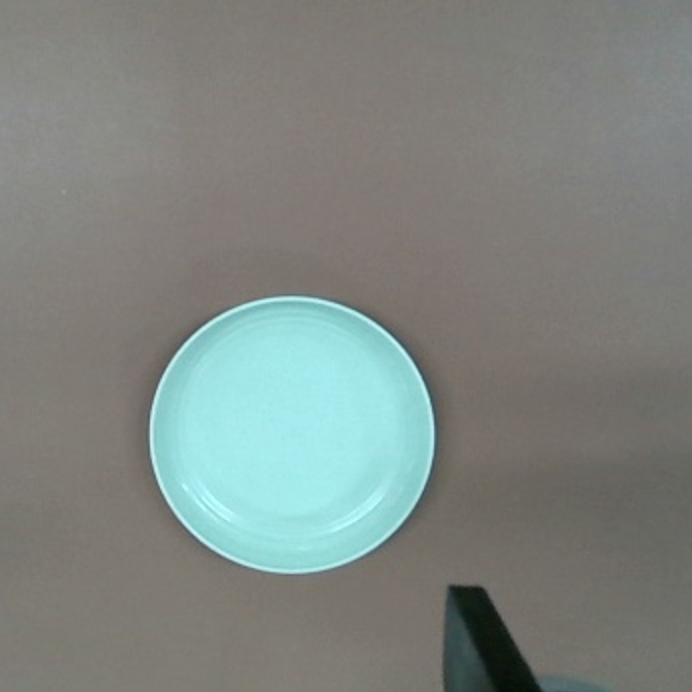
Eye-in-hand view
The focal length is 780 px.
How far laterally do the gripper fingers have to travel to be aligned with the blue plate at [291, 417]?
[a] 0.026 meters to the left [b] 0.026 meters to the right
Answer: [b]
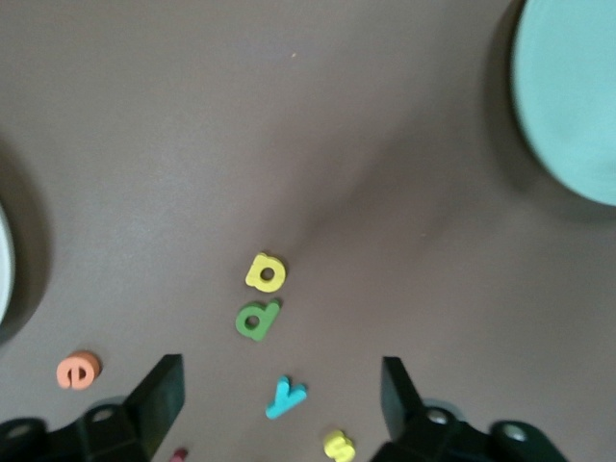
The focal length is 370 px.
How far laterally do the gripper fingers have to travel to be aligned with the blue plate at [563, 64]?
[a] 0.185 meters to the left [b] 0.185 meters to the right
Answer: [b]
